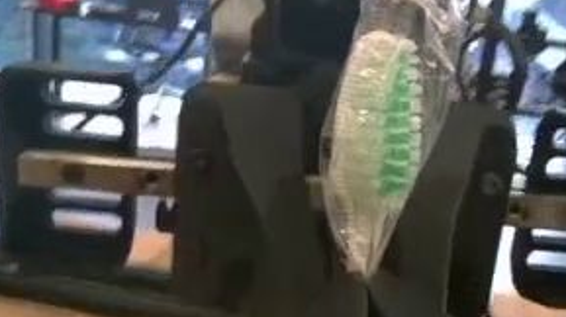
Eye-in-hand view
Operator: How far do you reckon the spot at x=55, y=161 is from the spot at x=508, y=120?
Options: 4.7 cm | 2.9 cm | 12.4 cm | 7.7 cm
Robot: 12.4 cm
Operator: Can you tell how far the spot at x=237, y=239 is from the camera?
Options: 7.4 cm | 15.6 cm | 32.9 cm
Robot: 15.6 cm
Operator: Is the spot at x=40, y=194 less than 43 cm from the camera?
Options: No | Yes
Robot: Yes
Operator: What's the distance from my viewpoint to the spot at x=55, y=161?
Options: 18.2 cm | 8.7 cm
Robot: 18.2 cm
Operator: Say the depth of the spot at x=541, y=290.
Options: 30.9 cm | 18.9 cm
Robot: 18.9 cm
